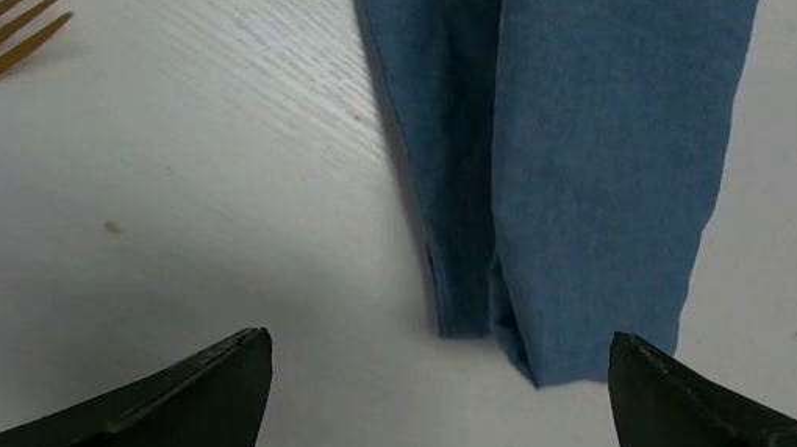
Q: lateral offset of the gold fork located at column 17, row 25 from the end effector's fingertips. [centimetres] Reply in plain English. The left/right displacement of the gold fork located at column 17, row 25 relative to the tool tip is 14.4 centimetres to the left.
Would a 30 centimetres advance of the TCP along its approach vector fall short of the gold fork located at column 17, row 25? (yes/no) No
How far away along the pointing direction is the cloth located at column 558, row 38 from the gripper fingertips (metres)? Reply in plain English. The along-axis distance from the fingertips to the cloth located at column 558, row 38 works out to 0.100 metres.
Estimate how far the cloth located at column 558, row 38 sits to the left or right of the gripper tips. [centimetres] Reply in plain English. Compared with the fingertips, the cloth located at column 558, row 38 sits off to the side by 3.6 centimetres to the right.
